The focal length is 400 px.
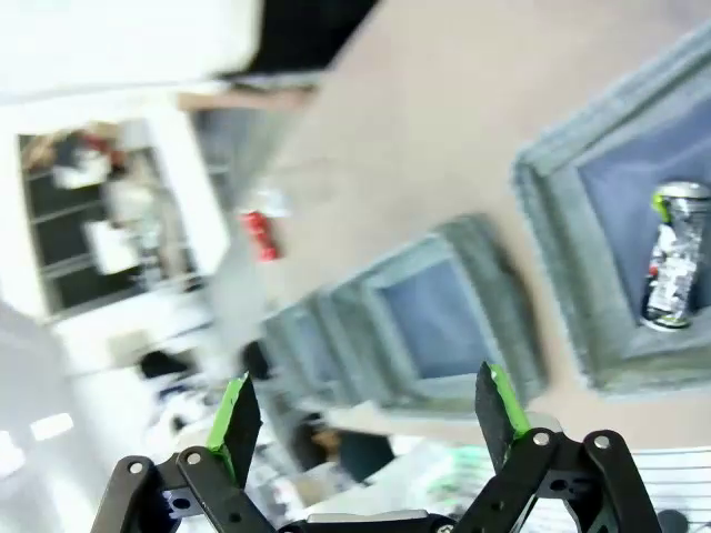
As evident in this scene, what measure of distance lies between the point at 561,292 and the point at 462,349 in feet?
0.761

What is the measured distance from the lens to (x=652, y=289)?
262 millimetres

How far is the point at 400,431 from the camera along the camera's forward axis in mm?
740

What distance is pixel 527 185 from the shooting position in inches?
12.57

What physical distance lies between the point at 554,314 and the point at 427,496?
2.120 ft

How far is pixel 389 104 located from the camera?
497mm

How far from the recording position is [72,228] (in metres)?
4.289

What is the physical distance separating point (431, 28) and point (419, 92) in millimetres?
82

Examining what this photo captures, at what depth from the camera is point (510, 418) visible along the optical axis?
0.342ft

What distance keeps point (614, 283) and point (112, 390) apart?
5461mm

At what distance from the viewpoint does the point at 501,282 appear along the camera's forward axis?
40.7 cm

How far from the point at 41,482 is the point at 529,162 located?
3.597 m

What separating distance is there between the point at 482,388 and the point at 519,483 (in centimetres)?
5.1

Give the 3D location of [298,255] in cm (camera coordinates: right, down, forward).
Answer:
(-11.0, -4.0, 84.1)

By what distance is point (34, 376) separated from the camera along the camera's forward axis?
3.059 m

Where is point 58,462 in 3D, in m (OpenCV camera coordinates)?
(-2.668, 1.709, 2.727)

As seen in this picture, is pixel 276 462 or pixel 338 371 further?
pixel 276 462

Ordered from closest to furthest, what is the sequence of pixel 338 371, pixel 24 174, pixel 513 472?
pixel 513 472, pixel 338 371, pixel 24 174

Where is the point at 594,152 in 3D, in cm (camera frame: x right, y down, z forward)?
(21.0, -10.5, 29.6)

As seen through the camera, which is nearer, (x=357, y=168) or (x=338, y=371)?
(x=357, y=168)

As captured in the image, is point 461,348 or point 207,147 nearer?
point 461,348

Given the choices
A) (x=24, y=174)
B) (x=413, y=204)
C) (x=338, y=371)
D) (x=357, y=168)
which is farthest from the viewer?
(x=24, y=174)

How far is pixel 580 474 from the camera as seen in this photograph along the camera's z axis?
0.084m
